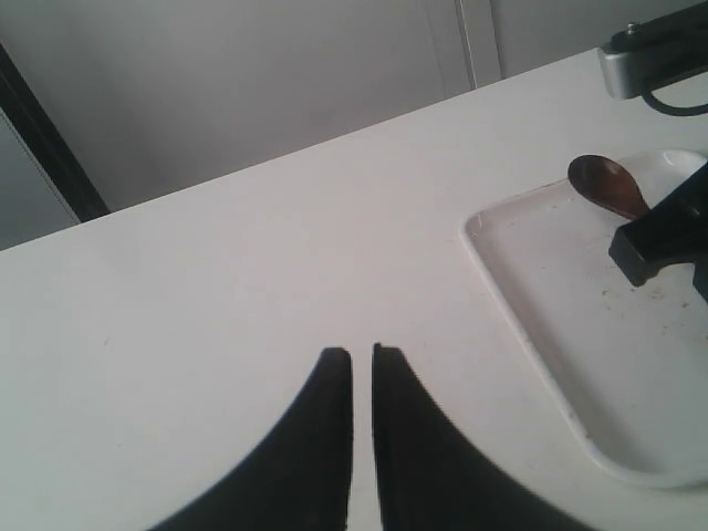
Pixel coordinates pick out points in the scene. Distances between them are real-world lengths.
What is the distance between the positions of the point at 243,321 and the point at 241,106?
1.760 feet

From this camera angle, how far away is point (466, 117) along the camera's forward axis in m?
0.62

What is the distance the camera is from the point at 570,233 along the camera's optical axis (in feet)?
1.46

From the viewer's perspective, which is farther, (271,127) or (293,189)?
(271,127)

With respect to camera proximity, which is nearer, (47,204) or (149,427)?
(149,427)

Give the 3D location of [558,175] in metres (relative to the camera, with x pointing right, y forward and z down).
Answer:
(0.188, 0.500, -0.060)

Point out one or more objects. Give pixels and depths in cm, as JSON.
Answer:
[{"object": "table", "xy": [222, 288], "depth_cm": 51.1}]

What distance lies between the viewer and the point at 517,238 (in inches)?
17.99

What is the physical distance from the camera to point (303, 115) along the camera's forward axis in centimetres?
94.2

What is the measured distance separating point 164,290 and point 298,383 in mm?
204

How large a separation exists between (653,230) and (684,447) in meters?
0.13

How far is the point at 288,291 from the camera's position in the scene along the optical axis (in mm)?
483

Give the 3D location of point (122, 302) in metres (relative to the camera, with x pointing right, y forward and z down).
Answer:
(-0.225, 0.538, 0.060)

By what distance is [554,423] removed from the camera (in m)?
0.34

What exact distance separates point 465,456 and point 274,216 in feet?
1.68

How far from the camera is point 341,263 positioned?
0.49 meters

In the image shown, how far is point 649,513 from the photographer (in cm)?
30.2

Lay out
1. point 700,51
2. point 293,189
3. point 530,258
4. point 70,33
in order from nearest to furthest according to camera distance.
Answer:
point 700,51
point 530,258
point 293,189
point 70,33
